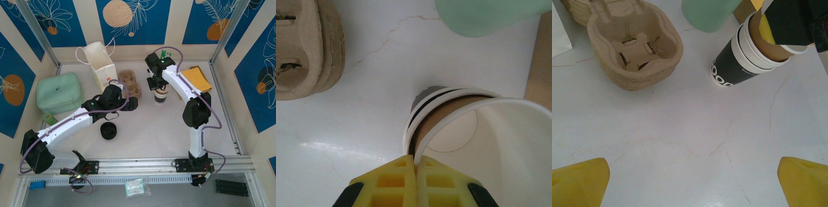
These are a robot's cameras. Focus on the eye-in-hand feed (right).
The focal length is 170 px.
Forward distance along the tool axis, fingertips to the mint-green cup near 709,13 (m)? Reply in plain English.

The mint-green cup near 709,13: 0.305 meters.

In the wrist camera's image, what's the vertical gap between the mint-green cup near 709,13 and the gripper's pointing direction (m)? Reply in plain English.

It's 0.088 meters up.

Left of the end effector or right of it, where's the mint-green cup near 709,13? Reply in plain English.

Confirmed: right.

